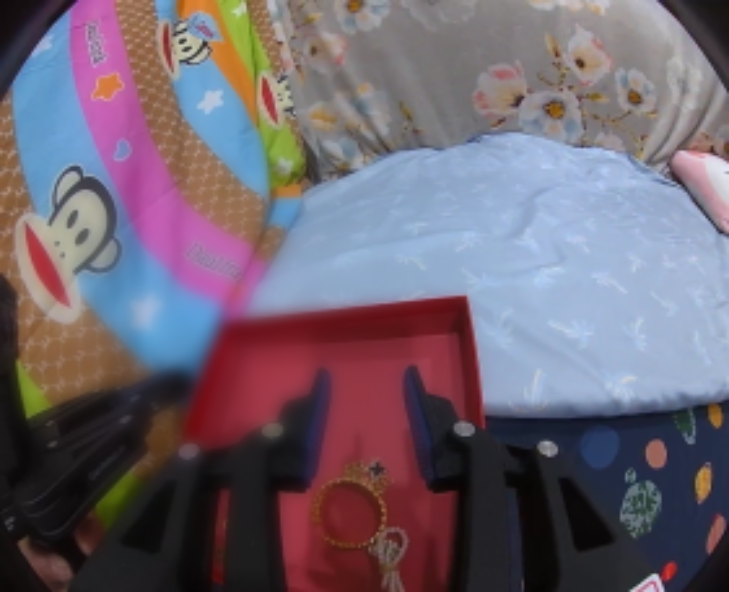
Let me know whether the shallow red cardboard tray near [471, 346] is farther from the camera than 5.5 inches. yes
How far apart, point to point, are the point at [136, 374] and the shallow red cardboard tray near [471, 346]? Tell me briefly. 15.3 inches
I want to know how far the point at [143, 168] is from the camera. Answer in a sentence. It's roughly 12.9 inches from the lens.
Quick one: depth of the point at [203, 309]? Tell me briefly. Close to 13.2 inches.
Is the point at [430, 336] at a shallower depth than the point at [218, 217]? yes
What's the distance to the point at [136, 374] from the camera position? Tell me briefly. Estimated at 10.6 inches.
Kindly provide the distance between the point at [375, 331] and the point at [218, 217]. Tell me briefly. Roughly 14.6 inches in a straight line.
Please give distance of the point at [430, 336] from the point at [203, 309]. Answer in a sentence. The distance is about 11.4 inches.
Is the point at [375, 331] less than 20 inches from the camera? yes
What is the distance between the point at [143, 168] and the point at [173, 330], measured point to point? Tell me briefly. Roughly 11.7 inches in a straight line.
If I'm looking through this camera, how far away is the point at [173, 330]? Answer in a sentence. The depth is 12.0 inches.
